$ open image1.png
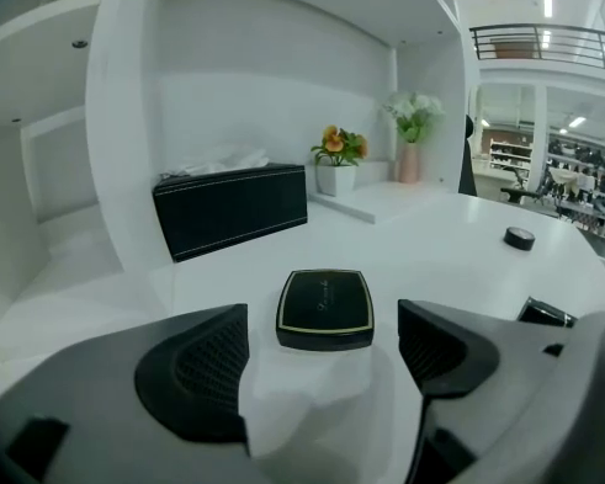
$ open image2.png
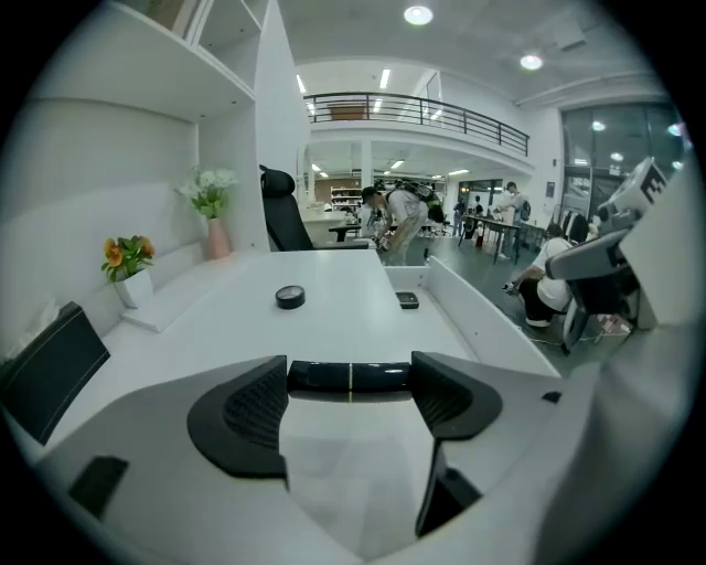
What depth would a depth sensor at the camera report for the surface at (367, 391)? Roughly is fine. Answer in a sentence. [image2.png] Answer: The surface at (367, 391) has a depth from the camera of 92 mm.
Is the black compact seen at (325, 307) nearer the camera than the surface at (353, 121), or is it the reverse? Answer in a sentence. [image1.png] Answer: Between the black compact seen at (325, 307) and the surface at (353, 121), the one that comes first in depth is the black compact seen at (325, 307).
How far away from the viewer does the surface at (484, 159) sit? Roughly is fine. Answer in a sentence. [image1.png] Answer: Seen from the camera, the surface at (484, 159) lies at a depth of 1165 mm.
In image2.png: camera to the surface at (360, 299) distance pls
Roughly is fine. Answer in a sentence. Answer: Measured from the camera, the surface at (360, 299) is 273 mm away.
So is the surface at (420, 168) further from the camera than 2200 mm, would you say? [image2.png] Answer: Yes.
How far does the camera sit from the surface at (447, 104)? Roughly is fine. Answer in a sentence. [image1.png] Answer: Measured from the camera, the surface at (447, 104) is 351 mm away.
